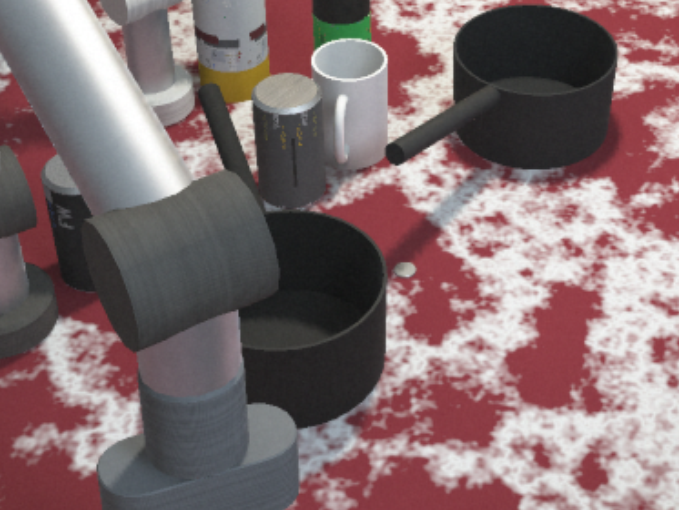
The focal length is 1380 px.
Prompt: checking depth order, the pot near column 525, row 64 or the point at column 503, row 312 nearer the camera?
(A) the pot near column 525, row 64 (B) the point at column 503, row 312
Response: B

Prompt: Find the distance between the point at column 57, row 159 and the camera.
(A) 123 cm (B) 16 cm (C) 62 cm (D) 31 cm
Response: A

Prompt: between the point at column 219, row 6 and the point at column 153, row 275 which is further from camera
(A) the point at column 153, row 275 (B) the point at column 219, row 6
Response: B

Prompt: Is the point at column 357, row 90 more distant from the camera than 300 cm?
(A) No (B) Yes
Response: A

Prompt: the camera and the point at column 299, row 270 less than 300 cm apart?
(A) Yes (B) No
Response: A

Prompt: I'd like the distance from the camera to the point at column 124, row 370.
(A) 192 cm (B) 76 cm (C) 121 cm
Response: C

